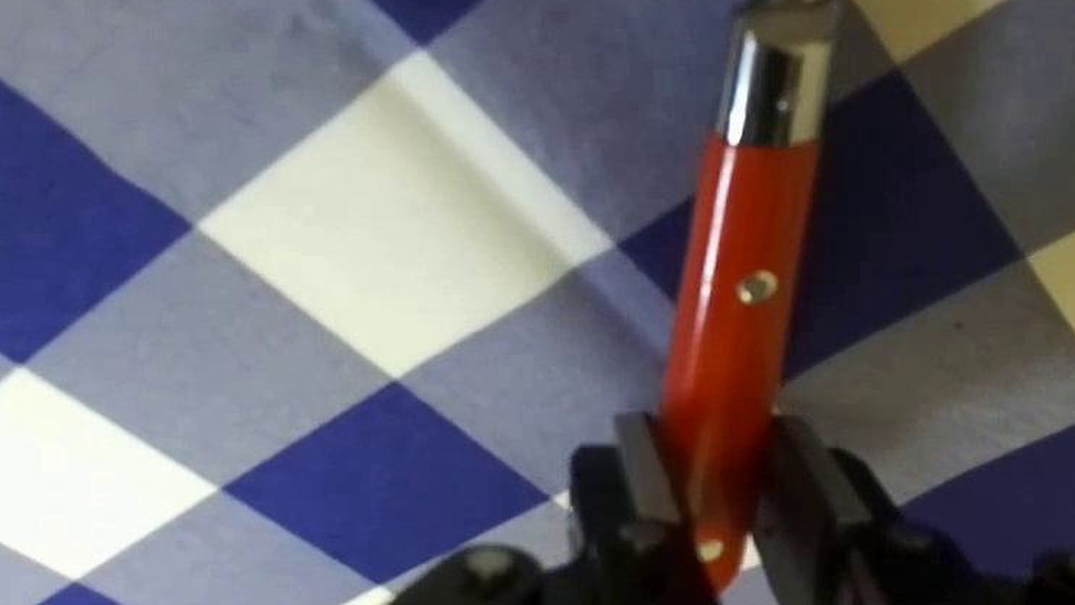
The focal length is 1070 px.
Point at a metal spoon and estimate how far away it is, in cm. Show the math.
Pixel: (742, 236)
Edge pixels: (694, 201), (810, 222)
Apparent size = √((810 − 694)² + (222 − 201)²) = 118 px
Real size ≈ 1.5 cm
Distance from the camera = focal length × real size ÷ apparent size = 1070 × 1.5 ÷ 118 = 13.6 cm
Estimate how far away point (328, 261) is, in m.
0.161
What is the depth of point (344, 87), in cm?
14.1
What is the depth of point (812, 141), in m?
0.130
